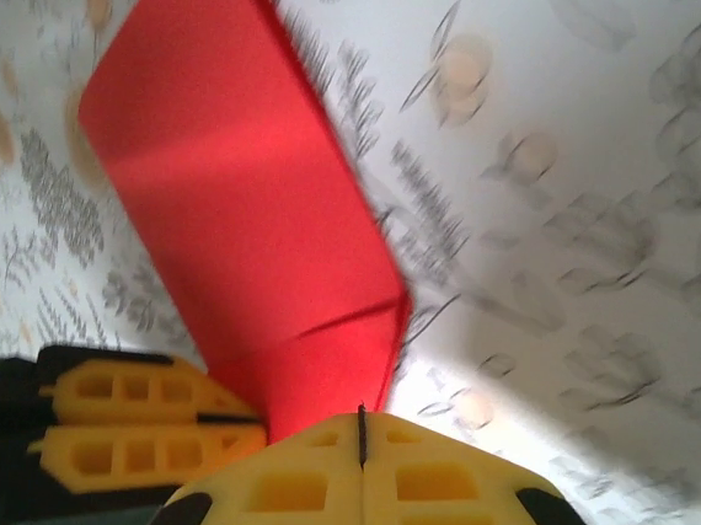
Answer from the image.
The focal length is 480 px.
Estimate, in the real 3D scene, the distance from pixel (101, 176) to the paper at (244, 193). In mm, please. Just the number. 91
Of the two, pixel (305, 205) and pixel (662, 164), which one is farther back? pixel (305, 205)
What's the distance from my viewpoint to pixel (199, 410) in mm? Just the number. 150
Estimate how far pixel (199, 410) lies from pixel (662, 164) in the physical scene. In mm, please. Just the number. 137
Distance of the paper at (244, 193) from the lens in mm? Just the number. 133
